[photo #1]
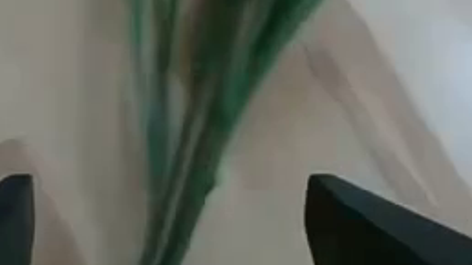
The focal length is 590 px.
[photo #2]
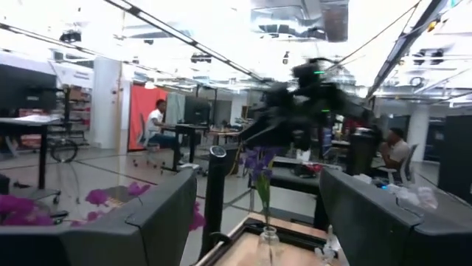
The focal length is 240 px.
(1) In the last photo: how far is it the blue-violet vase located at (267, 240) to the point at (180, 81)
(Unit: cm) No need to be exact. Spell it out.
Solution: Five hundred thirty-two centimetres.
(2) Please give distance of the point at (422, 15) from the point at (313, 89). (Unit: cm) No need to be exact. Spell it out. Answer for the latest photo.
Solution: Two hundred fifty centimetres.
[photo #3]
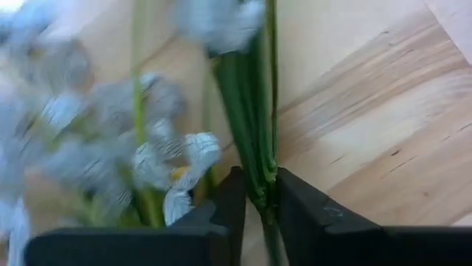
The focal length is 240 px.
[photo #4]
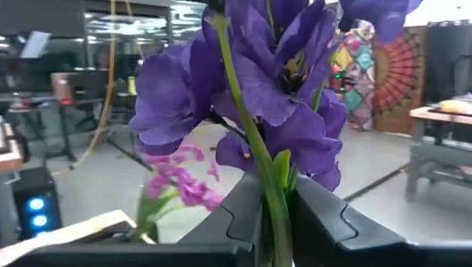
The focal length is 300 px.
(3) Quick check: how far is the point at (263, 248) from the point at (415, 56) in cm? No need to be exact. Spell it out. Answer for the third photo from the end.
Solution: Five hundred sixty-seven centimetres.
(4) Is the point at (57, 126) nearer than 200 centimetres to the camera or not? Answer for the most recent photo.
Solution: No.
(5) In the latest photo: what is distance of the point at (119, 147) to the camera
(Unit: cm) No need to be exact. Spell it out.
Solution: Four hundred thirty-seven centimetres.
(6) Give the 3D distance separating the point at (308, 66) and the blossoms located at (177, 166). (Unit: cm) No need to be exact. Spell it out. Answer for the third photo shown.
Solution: Eight centimetres.
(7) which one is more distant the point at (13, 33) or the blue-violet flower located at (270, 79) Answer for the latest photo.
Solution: The point at (13, 33).
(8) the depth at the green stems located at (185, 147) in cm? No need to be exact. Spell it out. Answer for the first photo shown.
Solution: Fifteen centimetres.
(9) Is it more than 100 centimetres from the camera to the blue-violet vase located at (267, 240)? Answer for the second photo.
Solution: No.
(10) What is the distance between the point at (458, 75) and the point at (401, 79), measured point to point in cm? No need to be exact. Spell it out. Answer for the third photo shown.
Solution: Two centimetres.
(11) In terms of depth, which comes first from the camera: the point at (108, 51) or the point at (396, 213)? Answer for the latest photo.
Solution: The point at (396, 213).
